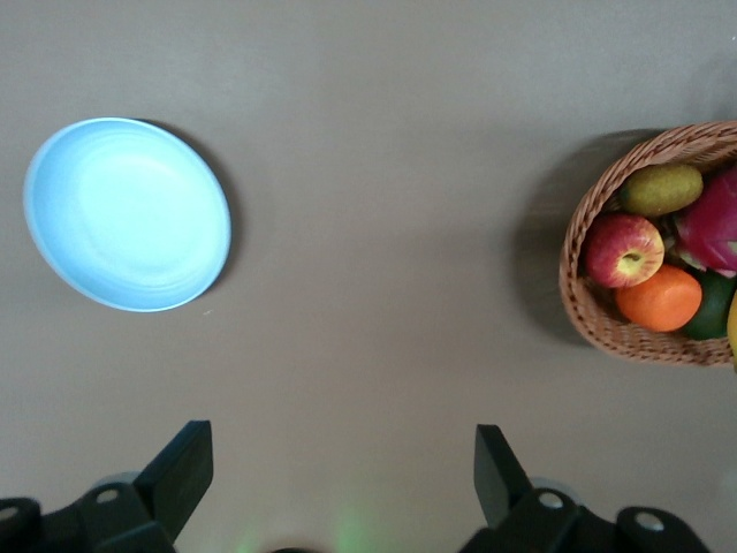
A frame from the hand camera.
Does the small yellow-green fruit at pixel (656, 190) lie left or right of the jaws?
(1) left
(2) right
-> 2
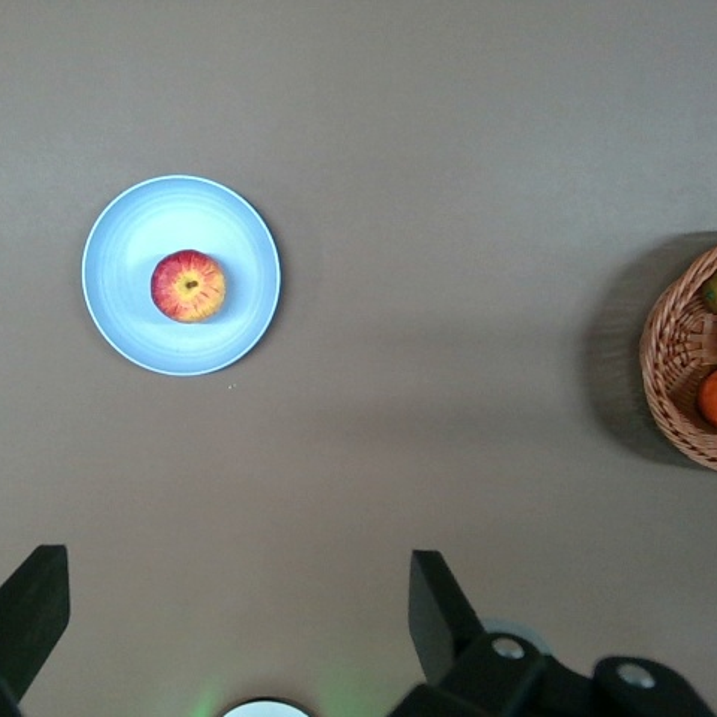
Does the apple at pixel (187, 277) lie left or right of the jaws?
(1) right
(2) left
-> 2
